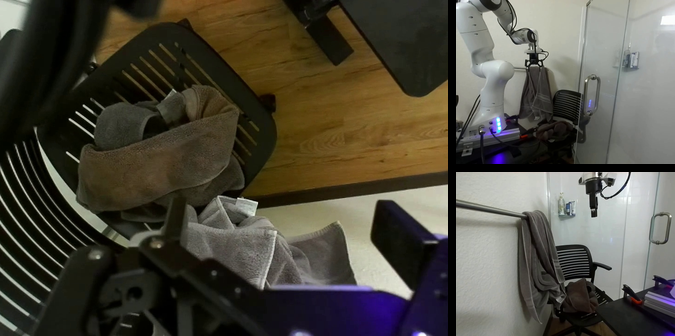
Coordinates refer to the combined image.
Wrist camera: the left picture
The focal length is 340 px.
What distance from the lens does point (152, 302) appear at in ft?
0.38

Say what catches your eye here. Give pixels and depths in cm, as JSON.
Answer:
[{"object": "brown towel", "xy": [163, 164], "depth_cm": 74.5}, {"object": "black chair", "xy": [264, 144], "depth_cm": 79.1}]

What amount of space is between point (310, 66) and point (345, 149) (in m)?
0.34

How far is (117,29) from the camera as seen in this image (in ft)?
3.87

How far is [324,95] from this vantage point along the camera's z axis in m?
1.24

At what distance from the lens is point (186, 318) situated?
0.10 m

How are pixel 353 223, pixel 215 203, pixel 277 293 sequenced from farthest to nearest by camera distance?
pixel 353 223 → pixel 215 203 → pixel 277 293

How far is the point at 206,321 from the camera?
0.10 m

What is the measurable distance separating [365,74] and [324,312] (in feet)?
4.15

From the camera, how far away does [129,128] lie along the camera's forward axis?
2.309ft

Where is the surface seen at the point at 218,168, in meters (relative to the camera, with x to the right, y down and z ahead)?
(-0.013, 0.001, 0.768)

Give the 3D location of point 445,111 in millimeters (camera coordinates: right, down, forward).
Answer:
(781, -200, 1216)

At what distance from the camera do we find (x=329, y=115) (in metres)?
1.26

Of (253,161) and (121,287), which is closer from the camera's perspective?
(121,287)

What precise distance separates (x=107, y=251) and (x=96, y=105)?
80.2 cm

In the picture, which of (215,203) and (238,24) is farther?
(238,24)

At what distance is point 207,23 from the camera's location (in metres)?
1.23

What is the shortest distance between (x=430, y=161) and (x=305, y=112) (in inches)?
19.64
